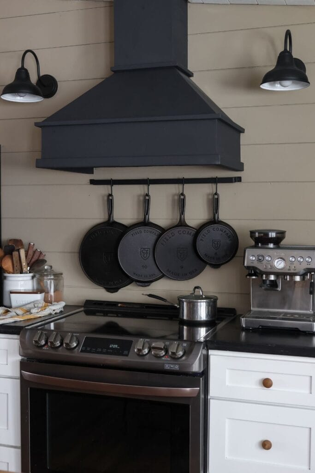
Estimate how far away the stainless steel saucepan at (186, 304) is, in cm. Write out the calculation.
Edges: (146, 296), (216, 296)
True size ≈ 31.9 cm
Apparent size = 216 − 146 = 70 px
Focal length ≈ 570 px
Depth = focal length × true size / apparent size = 570 × 31.9 / 70 = 259.8 cm
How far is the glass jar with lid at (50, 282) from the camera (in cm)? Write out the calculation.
Edges: (48, 265), (48, 303)
True size ≈ 20.0 cm
Apparent size = 303 − 265 = 38 px
Depth = focal length × true size / apparent size = 570 × 20.0 / 38 = 300.0 cm
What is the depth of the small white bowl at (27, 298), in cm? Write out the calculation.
Edges: (10, 299), (44, 299)
True size ≈ 17.5 cm
Apparent size = 44 − 10 = 34 px
Depth = focal length × true size / apparent size = 570 × 17.5 / 34 = 293.4 cm
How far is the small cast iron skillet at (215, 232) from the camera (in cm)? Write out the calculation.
Edges: (212, 195), (237, 250)
True size ≈ 30.2 cm
Apparent size = √((237 − 212)² + (250 − 195)²) = 60 px
Depth = focal length × true size / apparent size = 570 × 30.2 / 60 = 286.9 cm
